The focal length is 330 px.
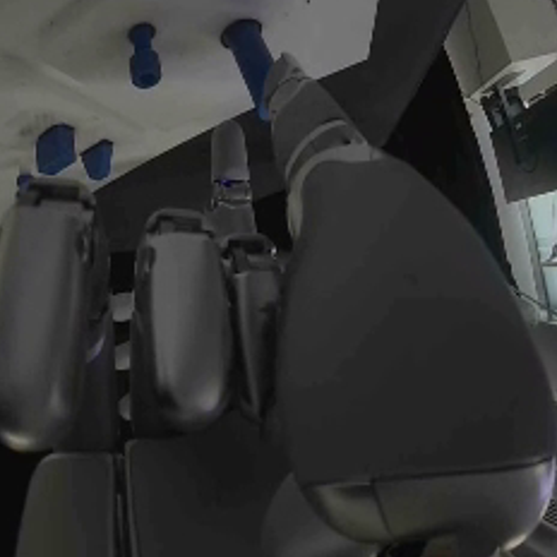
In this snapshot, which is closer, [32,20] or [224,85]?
[32,20]

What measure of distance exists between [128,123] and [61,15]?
0.308 feet

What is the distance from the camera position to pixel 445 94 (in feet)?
3.947

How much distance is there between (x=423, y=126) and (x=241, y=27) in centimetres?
133.7

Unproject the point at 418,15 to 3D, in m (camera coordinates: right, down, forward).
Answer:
(0.103, -0.151, 0.187)

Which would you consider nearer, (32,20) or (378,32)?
(32,20)

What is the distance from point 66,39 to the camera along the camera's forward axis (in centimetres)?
10.0

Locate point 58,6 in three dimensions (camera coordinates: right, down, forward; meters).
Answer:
(-0.087, -0.079, 0.088)

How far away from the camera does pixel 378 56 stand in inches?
9.21

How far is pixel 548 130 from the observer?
1093 millimetres

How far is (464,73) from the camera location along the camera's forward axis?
1290mm

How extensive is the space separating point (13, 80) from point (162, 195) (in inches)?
10.57

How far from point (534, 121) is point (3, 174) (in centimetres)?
181.4

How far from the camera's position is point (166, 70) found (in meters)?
0.149

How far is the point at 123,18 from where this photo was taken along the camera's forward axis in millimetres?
103

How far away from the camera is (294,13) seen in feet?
0.471
